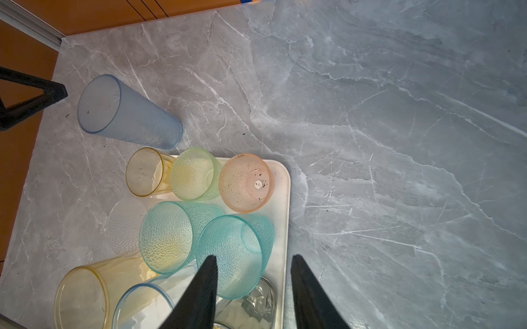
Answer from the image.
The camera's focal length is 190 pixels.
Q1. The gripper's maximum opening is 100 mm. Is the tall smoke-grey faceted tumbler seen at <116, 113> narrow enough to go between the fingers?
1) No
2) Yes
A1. 2

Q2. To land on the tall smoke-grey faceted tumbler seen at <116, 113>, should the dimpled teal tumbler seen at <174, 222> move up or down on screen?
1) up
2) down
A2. 1

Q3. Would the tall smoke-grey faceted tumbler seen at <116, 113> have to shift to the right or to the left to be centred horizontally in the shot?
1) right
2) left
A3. 1

